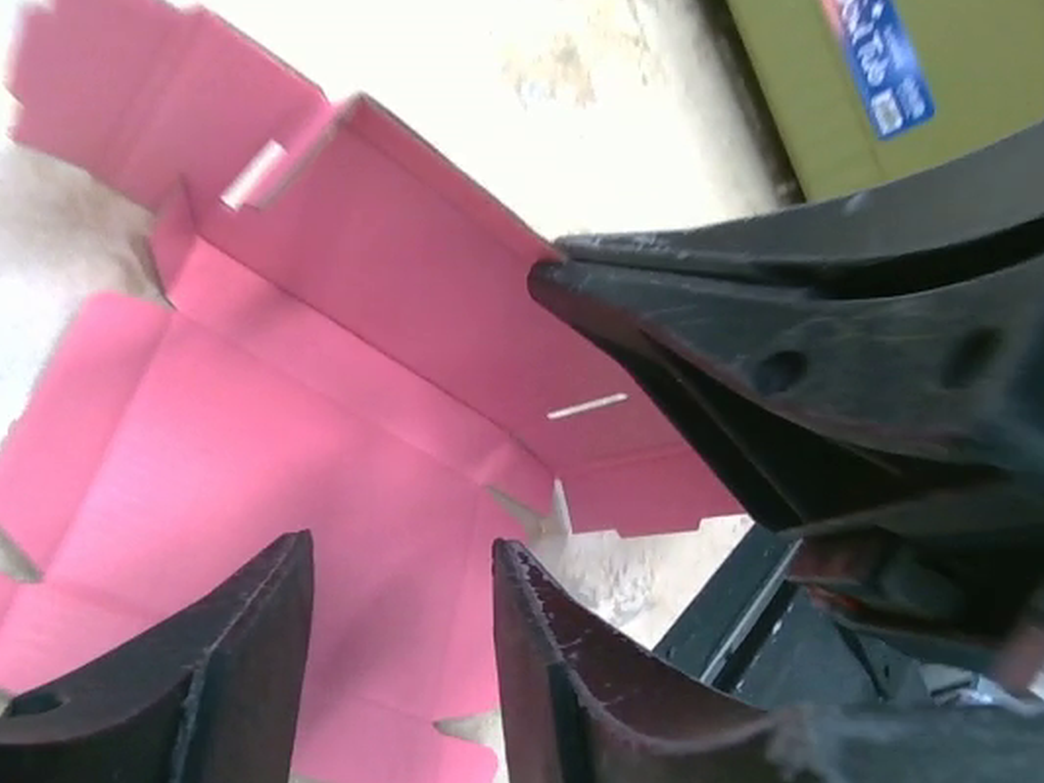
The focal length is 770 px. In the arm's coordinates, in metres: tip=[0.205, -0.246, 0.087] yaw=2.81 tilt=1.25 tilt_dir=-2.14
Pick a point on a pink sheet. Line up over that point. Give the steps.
Pink sheet: at (355, 372)
Going straight down, the gripper lands at: (248, 592)
Offset right in the image ~ 0.028 m
Offset up in the image ~ 0.070 m
Image right, in the arm's axes = (cos(yaw), sin(yaw)) = (cos(2.81), sin(2.81)) = (-0.946, 0.326)
Image up, in the arm's axes = (-sin(yaw), cos(yaw)) = (-0.326, -0.946)
Move = offset right * image right + offset up * image up = 0.028 * (-0.946, 0.326) + 0.070 * (-0.326, -0.946) = (-0.049, -0.057) m
Goal = tip + move = (0.205, -0.246) + (-0.049, -0.057) = (0.156, -0.303) m
Length of the move = sqrt((-0.049)**2 + (-0.057)**2) = 0.075 m
Lined up before the move (within 0.02 m)? 0.075 >= 0.02, so no
